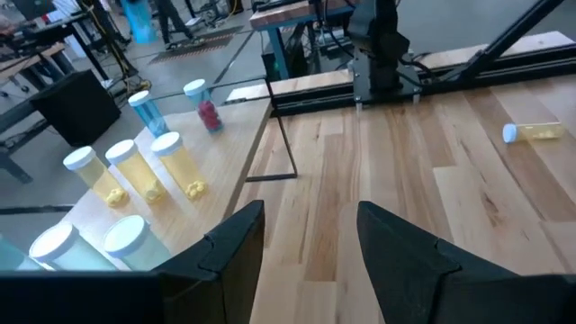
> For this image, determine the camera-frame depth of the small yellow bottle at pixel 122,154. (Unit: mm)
251 millimetres
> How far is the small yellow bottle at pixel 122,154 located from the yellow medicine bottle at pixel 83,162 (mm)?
51 millimetres
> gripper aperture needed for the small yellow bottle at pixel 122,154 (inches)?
0.9 inches
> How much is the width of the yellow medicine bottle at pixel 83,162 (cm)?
2.3 centimetres
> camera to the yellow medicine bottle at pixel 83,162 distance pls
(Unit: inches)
10.5 inches
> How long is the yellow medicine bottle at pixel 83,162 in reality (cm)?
6.8 centimetres
